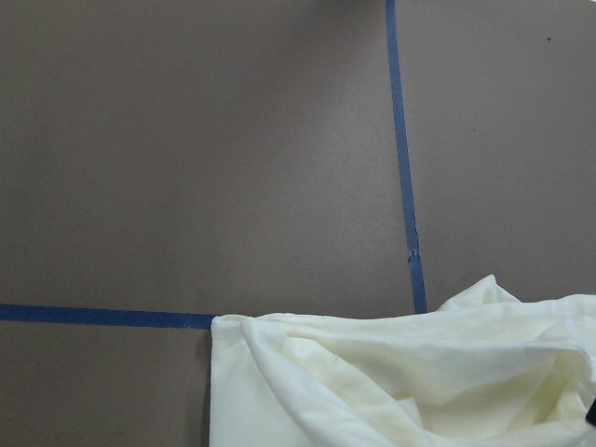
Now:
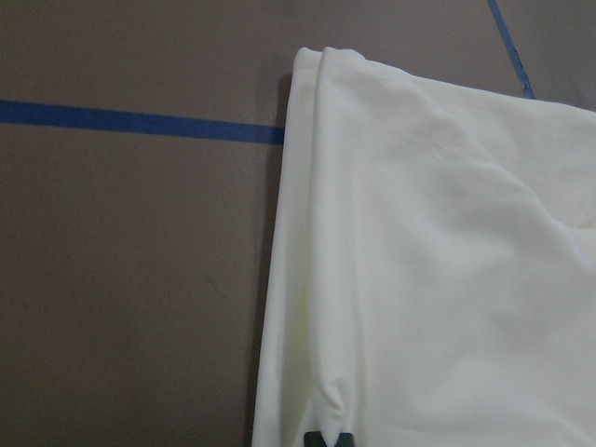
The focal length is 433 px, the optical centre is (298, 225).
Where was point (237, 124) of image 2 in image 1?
[109, 313]
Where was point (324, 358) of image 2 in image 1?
out of view
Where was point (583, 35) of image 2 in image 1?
[505, 191]
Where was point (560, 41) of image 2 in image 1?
[470, 202]
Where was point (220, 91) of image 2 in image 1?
[103, 286]
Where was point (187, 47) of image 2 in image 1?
[87, 250]
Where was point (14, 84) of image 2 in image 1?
out of view
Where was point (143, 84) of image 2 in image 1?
[47, 284]
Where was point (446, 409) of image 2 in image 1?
out of view
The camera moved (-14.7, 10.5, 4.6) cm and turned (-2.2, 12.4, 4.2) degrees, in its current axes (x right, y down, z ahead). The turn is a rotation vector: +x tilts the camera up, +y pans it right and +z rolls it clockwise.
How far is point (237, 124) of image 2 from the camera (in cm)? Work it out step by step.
Match in image 1: (109, 313)
Lens distortion: small
Without the rotation = (109, 313) rotated by (2.2, -12.4, -4.2) degrees = (-6, 325)
Disparity in x = -6 − 237 = -243 px
Pixels from centre = -6 − 298 = -304 px
Depth = (focal length × move right − pixels from centre × move ahead) ÷ disparity = (433 × (-14.7) − (-304) × 4.6) ÷ (-243) = (-6365.1 − (-1398.4)) ÷ (-243) = -4966.7 ÷ (-243) = 20.4 cm
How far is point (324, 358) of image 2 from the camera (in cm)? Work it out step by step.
Match in image 1: out of view, so can't triangulate
Depth by eye ≈ 16.1 cm
